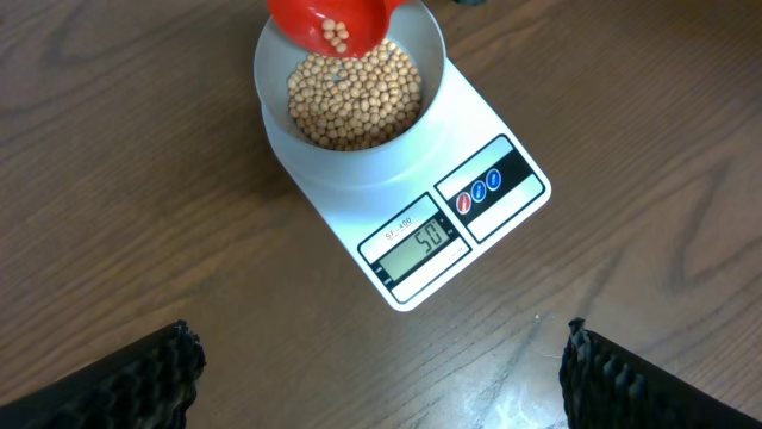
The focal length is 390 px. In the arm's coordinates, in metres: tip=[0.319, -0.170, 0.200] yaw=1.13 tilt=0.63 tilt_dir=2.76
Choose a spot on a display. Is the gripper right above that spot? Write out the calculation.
Display: pixel (430, 237)
Spot straight below the gripper: (392, 306)
Offset right in the image ≈ 0.028 m
Offset up in the image ≈ 0.051 m
Image right, in the arm's axes = (cos(yaw), sin(yaw)) = (cos(1.13), sin(1.13)) = (0.427, 0.904)
Image up, in the arm's axes = (-sin(yaw), cos(yaw)) = (-0.904, 0.427)
Move = offset right × image right + offset up × image up = 0.028 × (0.427, 0.904) + 0.051 × (-0.904, 0.427) = (-0.034, 0.047) m
Goal = tip + move = (0.319, -0.170) + (-0.034, 0.047) = (0.285, -0.123) m
Distance to move = √((-0.034)² + 0.047²) = 0.058 m
Lined up (within 0.02 m)? 0.058 ≥ 0.02, so no
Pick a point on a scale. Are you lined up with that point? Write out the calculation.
Scale: pixel (419, 198)
Spot straight below the gripper: (392, 306)
Offset right in the image ≈ 0.019 m
Offset up in the image ≈ 0.079 m
Image right, in the arm's axes = (cos(yaw), sin(yaw)) = (cos(1.13), sin(1.13)) = (0.427, 0.904)
Image up, in the arm's axes = (-sin(yaw), cos(yaw)) = (-0.904, 0.427)
Move = offset right × image right + offset up × image up = 0.019 × (0.427, 0.904) + 0.079 × (-0.904, 0.427) = (-0.063, 0.051) m
Goal = tip + move = (0.319, -0.170) + (-0.063, 0.051) = (0.256, -0.119) m
Distance to move = √((-0.063)² + 0.051²) = 0.081 m
Lined up (within 0.02 m)? 0.081 ≥ 0.02, so no
